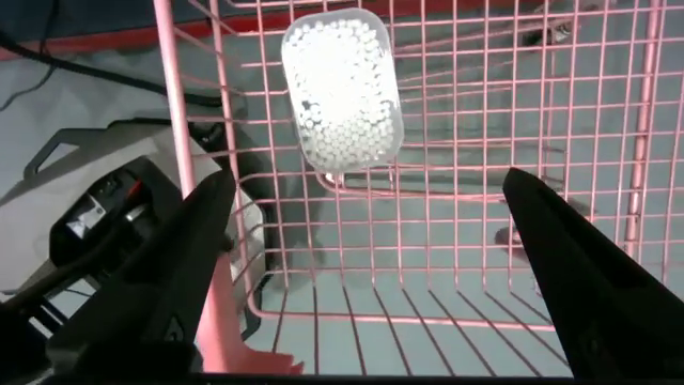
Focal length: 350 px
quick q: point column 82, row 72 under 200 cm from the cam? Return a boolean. true
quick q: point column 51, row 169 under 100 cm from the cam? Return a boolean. true
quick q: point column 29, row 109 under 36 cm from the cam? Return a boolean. false
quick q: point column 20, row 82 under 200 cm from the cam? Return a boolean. true
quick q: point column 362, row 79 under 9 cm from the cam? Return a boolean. false
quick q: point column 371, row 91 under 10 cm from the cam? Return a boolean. false
